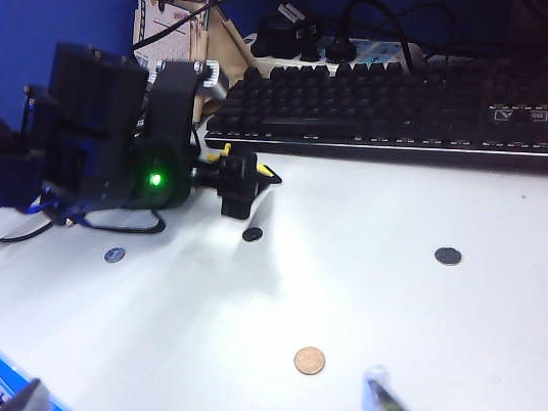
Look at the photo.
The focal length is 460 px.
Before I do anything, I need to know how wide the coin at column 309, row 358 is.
1.9 cm
